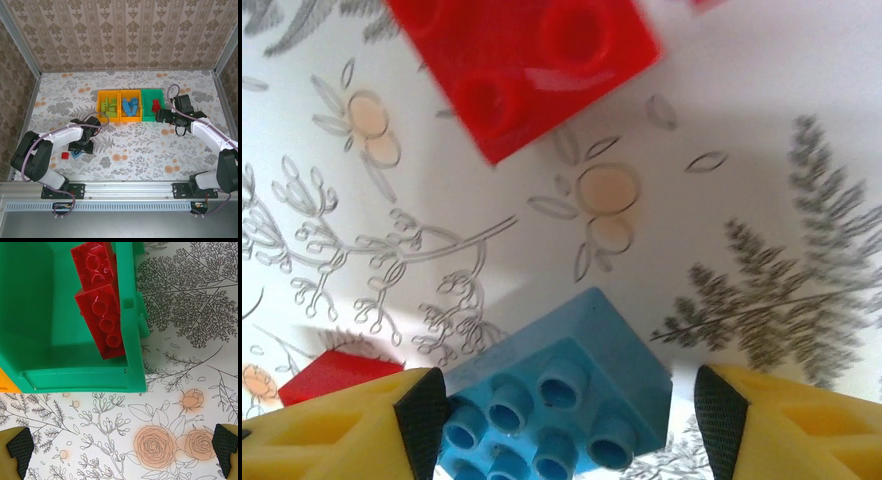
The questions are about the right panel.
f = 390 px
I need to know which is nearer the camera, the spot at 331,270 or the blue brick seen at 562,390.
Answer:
blue brick seen at 562,390
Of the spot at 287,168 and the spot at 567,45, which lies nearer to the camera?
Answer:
spot at 567,45
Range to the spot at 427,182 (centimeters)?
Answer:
9.2
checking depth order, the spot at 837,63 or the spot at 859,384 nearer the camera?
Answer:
spot at 837,63
